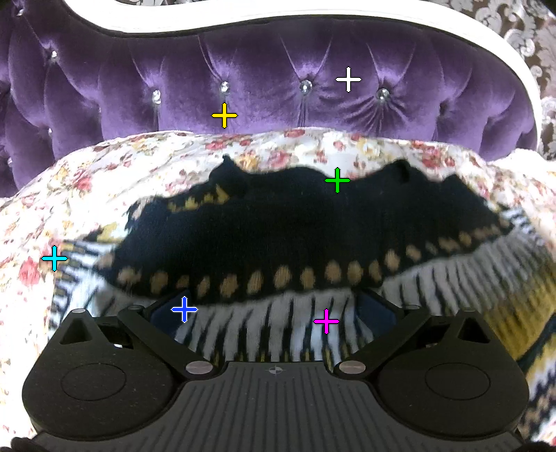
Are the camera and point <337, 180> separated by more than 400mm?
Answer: No.
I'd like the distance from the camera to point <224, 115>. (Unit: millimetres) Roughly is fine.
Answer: 285
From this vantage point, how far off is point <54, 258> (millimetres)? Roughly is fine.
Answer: 155
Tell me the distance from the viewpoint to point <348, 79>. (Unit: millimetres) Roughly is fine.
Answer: 243
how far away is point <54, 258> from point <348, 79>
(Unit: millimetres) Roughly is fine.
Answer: 337
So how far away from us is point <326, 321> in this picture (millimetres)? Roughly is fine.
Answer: 124
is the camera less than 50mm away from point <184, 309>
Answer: No.
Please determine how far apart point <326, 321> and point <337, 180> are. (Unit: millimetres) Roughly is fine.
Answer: 123
